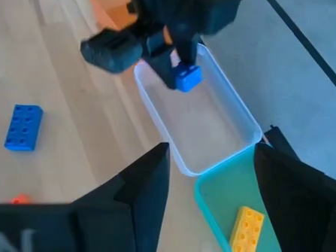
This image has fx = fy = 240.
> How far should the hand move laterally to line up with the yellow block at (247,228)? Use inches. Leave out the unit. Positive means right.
+3.0
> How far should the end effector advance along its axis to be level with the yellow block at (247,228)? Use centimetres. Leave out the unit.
16.8
